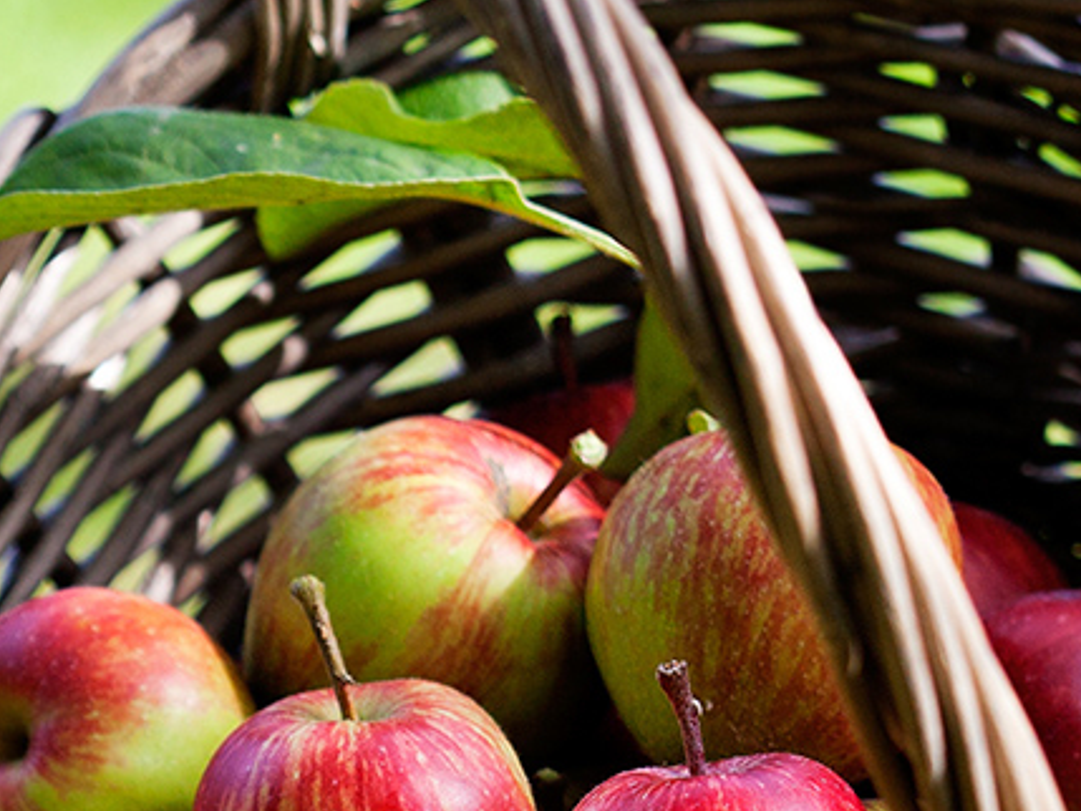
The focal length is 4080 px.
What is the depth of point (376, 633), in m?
0.875
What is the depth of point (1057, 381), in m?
0.973
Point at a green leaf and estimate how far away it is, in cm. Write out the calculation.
Location: (240, 172)
Endpoints: (13, 172), (628, 255)
Size in pixels = √((628 - 13)² + (255 - 172)²) = 621 px
True size ≈ 12.3 cm
Distance = focal length × true size / size in pixels = 4080 × 12.3 / 621 = 80.8 cm
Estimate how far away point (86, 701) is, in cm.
84.5
